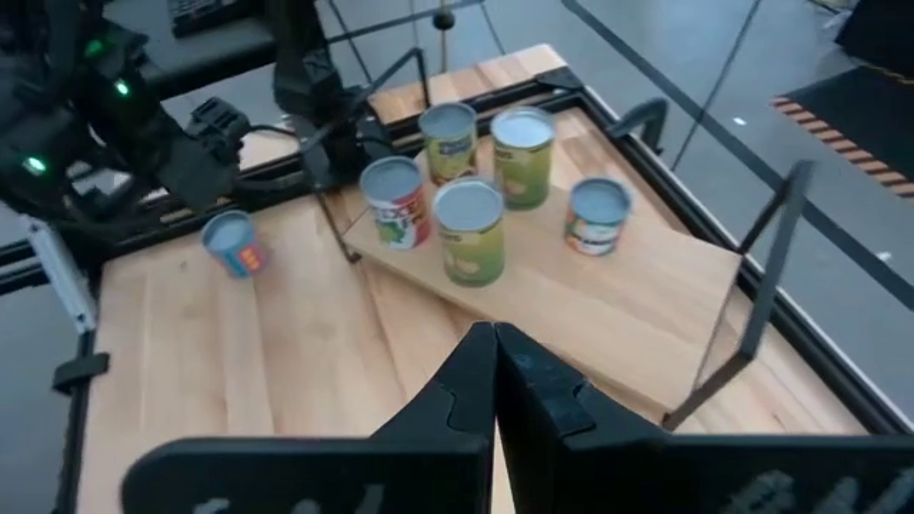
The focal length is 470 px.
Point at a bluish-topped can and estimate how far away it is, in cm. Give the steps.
Pixel: (233, 244)
Opposite edges: (220, 214), (246, 277)
Size in the image = sqrt((246 - 220)**2 + (277 - 214)**2) = 68 px
Physical size ~ 8.6 cm
Depth = focal length * physical size / size in the image = 470 * 8.6 / 68 = 59.4 cm
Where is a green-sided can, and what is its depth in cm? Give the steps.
Pixel: (521, 126)
Opposite edges: (523, 107), (523, 209)
Size in the image = 209 - 107 = 102 px
Physical size ~ 11.3 cm
Depth = focal length * physical size / size in the image = 470 * 11.3 / 102 = 52.1 cm
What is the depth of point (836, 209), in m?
1.62
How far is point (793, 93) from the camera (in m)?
2.00
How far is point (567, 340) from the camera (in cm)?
45.5
